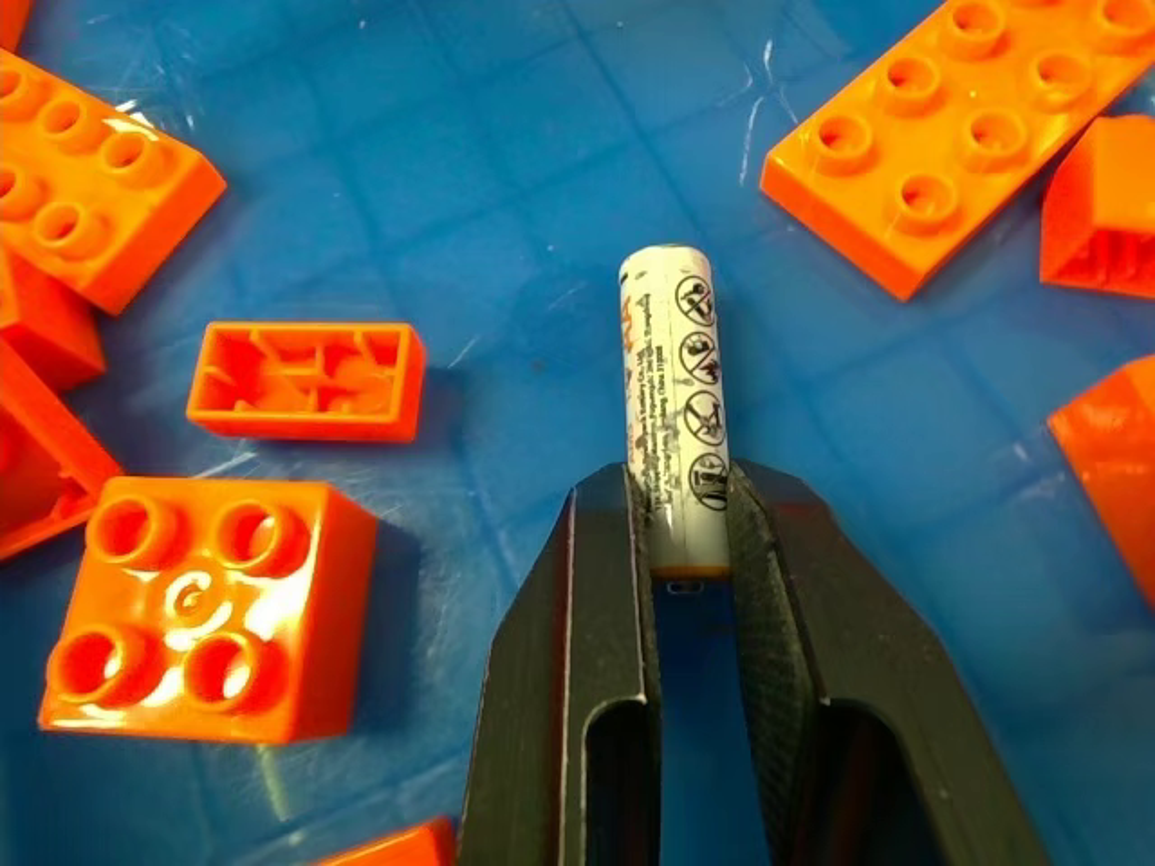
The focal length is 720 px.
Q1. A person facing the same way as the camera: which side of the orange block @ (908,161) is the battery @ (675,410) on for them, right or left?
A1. Left

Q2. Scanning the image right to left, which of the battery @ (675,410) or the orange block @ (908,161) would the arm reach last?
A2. The battery

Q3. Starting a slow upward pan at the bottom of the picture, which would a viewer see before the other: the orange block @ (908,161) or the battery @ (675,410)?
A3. The battery

